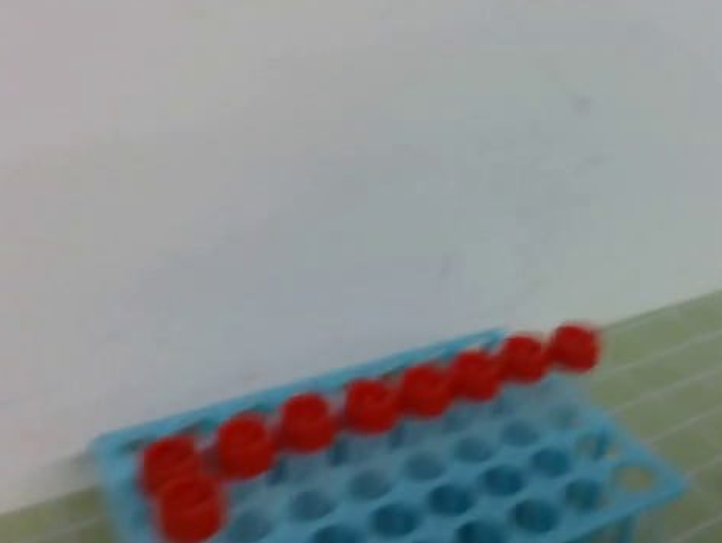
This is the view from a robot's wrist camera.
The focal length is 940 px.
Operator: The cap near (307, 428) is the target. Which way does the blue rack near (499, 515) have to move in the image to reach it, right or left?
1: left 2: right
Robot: 1
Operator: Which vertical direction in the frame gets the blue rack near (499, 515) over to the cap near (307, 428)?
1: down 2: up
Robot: 2
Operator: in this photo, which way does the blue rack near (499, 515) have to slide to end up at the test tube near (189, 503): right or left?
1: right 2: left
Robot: 2
